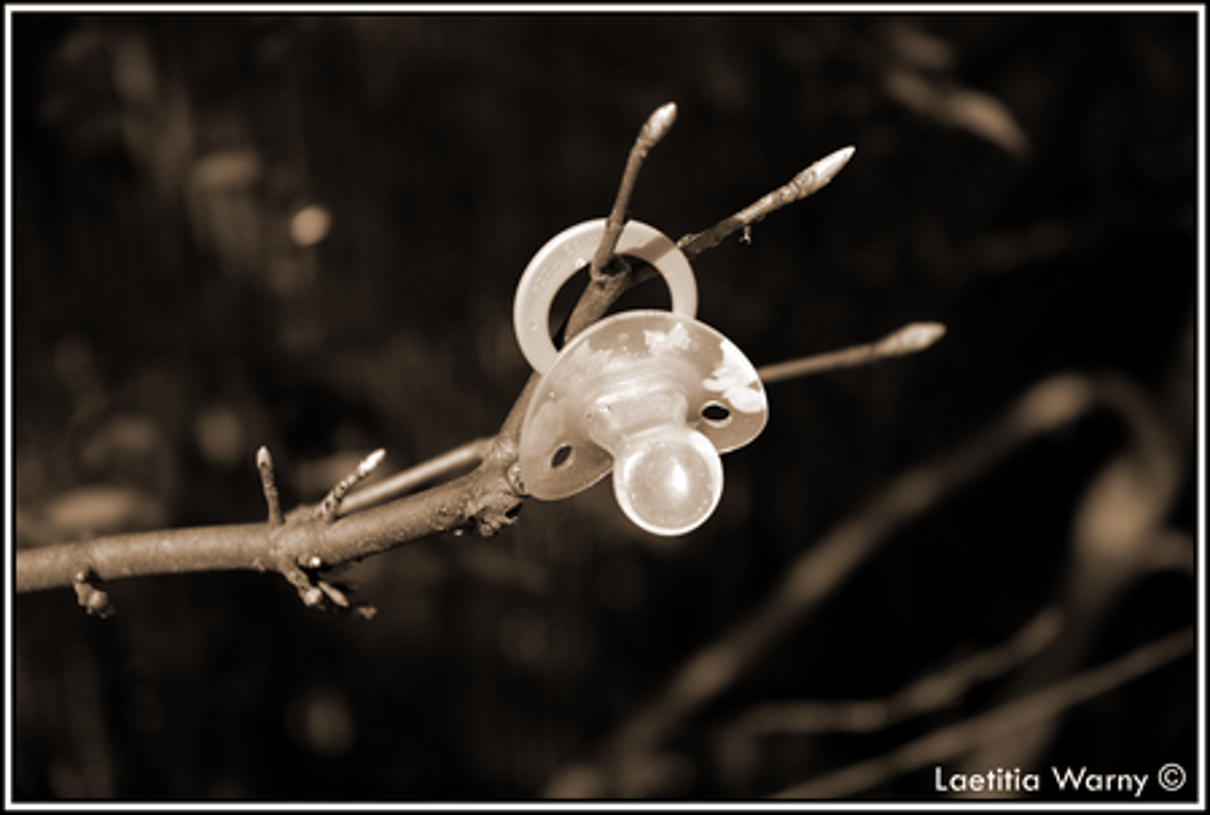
> will need to grip the white pacifier at [635, 394], how wide is it
38 mm
> Looking at the pacifier ring handle at [574, 262], how wide is it?
28 mm
